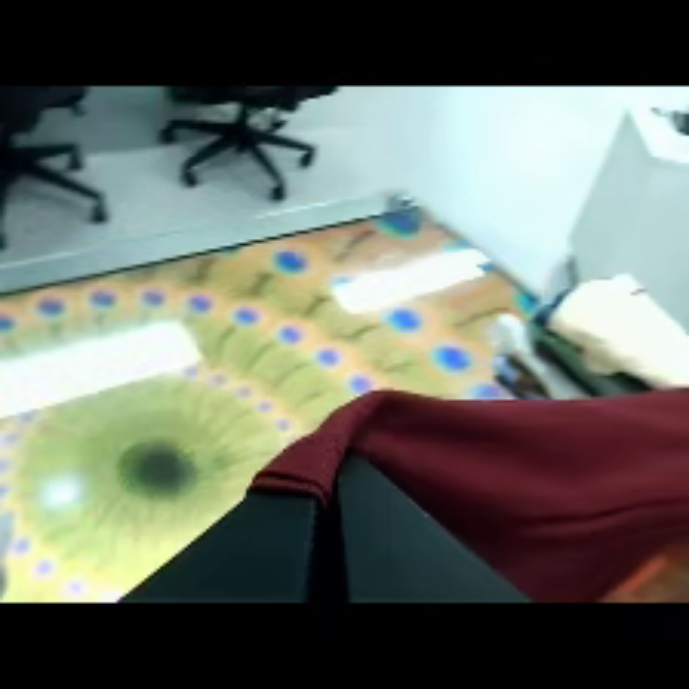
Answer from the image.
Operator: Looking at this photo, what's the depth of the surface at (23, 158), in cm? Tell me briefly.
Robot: From where the picture was taken, the surface at (23, 158) is about 189.9 cm away.
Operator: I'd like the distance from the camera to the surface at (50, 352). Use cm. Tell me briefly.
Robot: From where the picture was taken, the surface at (50, 352) is about 104.6 cm away.
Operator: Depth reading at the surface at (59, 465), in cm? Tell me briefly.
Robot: The surface at (59, 465) lies at roughly 90.0 cm from the camera.
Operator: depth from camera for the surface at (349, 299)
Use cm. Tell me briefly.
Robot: Seen from the camera, the surface at (349, 299) lies at a depth of 125.2 cm.
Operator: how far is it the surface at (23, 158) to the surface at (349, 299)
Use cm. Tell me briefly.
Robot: As the crow flies, the surface at (23, 158) to the surface at (349, 299) is 111.9 cm.
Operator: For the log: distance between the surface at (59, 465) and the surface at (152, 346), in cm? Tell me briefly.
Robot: The real-world distance between the surface at (59, 465) and the surface at (152, 346) is approximately 25.2 cm.
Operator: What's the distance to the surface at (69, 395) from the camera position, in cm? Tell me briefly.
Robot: From where the picture was taken, the surface at (69, 395) is about 99.0 cm away.
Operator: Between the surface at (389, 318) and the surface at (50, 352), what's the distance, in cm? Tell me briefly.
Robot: The surface at (389, 318) and the surface at (50, 352) are 53.3 cm apart.
